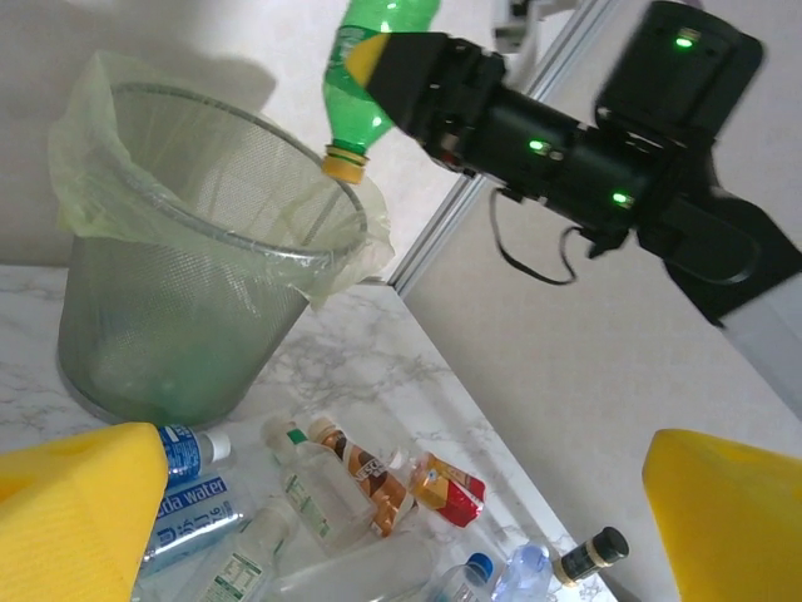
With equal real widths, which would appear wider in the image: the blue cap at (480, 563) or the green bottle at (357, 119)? the green bottle
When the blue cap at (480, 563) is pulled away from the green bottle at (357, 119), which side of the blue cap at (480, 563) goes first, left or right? right
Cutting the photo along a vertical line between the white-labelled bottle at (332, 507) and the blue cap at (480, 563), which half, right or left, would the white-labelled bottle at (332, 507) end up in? left
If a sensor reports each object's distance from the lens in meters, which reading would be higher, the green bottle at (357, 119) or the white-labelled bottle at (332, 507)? the white-labelled bottle
